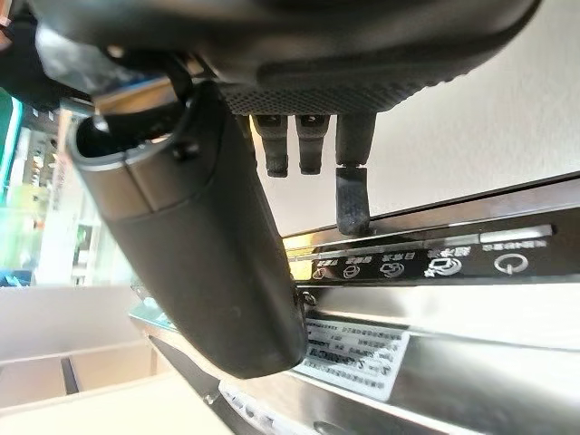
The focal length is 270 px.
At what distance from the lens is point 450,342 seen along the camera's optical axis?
0.246 ft

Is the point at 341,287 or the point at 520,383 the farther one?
the point at 341,287

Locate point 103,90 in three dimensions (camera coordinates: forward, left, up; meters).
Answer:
(0.054, 0.037, 0.027)

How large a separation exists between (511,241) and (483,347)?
0.128ft

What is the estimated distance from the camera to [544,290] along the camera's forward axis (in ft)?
0.23

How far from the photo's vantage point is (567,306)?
0.06 meters

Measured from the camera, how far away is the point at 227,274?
0.07 meters

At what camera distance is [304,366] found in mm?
97

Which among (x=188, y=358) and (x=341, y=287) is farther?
(x=188, y=358)

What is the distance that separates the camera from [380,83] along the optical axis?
0.07 meters

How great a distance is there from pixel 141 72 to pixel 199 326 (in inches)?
2.49

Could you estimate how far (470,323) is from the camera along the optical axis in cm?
7.5

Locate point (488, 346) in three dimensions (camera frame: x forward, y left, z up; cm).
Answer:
(6.8, -5.0, -3.0)

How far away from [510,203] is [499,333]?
5.6 centimetres

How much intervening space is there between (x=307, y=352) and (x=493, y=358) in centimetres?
5.5

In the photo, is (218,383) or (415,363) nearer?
(415,363)

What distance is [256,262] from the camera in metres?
0.07

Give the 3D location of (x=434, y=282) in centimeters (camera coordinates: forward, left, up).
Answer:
(9.2, -4.9, -1.9)

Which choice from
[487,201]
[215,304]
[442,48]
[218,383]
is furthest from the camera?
[218,383]

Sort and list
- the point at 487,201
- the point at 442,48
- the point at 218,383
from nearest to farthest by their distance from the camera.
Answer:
the point at 442,48 → the point at 487,201 → the point at 218,383

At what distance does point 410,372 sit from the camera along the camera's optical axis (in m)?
0.08

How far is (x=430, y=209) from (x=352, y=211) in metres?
0.04
